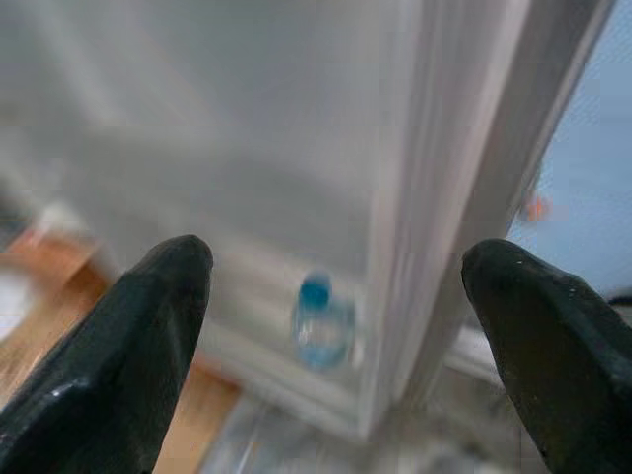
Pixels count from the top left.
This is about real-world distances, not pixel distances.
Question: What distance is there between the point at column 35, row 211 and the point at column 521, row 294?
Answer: Approx. 95.7 centimetres.

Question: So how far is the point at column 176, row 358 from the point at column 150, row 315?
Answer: Approx. 1.4 centimetres.

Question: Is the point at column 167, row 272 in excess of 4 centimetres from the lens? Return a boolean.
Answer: True

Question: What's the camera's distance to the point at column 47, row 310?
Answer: Approx. 99.2 centimetres.

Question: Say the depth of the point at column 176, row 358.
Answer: Approx. 7.6 centimetres.

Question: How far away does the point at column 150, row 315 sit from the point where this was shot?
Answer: Approx. 6.7 centimetres.

